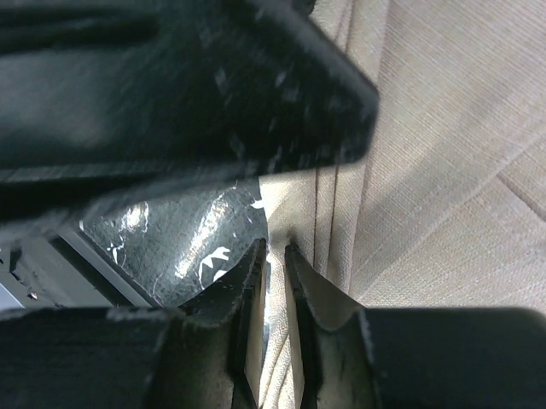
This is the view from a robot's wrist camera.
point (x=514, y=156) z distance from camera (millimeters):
101
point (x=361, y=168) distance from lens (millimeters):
123
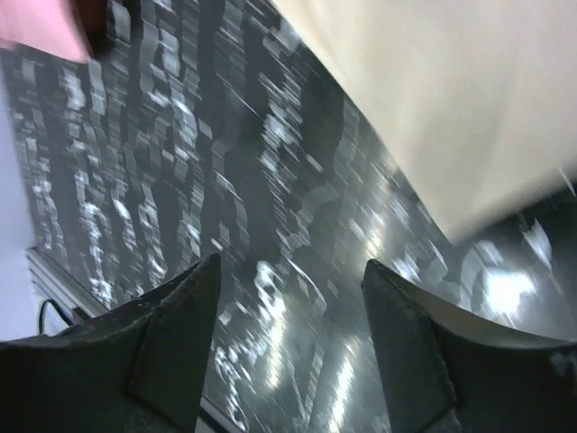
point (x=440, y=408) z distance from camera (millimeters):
70
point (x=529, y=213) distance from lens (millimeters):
155
